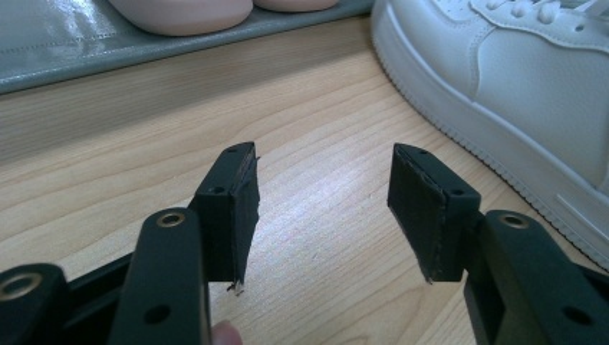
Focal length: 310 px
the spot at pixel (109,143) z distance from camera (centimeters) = 16.0
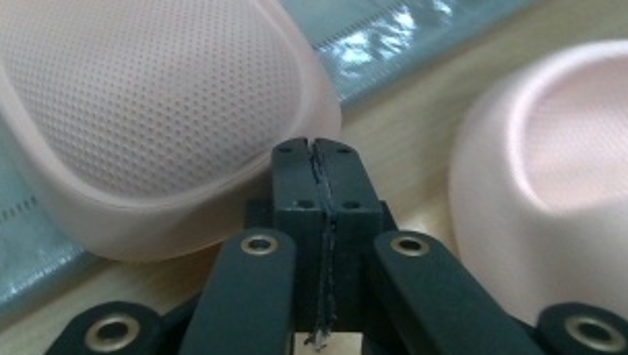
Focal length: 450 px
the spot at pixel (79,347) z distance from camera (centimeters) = 5.4
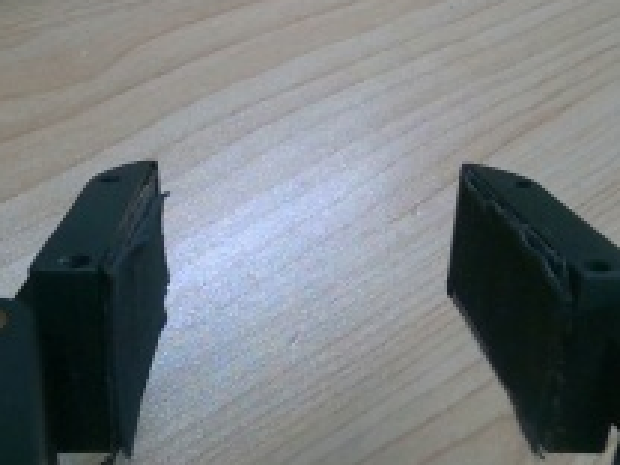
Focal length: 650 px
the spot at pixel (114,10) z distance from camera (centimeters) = 16.8
